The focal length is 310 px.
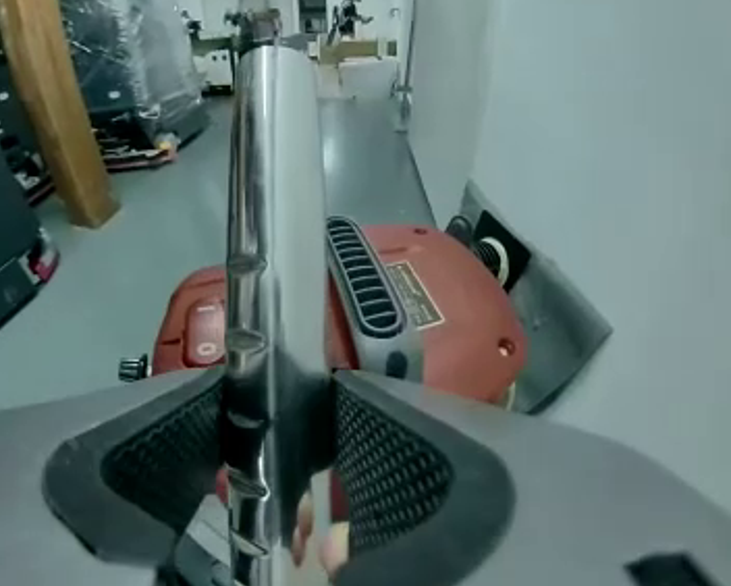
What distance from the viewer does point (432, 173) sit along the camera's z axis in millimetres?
950

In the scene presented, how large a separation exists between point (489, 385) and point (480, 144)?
49.6 centimetres

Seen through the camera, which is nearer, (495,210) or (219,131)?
(495,210)

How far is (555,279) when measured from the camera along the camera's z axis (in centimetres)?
27.8

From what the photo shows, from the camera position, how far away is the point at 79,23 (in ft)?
2.15

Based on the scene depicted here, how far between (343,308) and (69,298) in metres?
0.98

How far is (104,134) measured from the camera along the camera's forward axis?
111.6cm

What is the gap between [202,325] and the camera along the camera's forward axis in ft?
0.63

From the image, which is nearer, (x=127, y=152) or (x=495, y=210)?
(x=495, y=210)

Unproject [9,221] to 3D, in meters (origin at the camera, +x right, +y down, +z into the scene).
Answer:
(-0.980, -0.131, 0.504)

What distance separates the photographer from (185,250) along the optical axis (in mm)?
875

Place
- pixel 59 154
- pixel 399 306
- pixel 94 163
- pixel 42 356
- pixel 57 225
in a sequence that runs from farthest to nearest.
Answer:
1. pixel 57 225
2. pixel 94 163
3. pixel 59 154
4. pixel 42 356
5. pixel 399 306

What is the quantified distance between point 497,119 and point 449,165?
0.31m

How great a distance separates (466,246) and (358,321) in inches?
5.77

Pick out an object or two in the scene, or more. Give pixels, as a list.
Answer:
- wand (271, 215)

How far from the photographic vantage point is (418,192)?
3.973 ft

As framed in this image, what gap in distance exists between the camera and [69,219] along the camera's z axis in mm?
921

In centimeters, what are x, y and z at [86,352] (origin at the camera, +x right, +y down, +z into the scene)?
(-65.7, 19.1, 58.8)
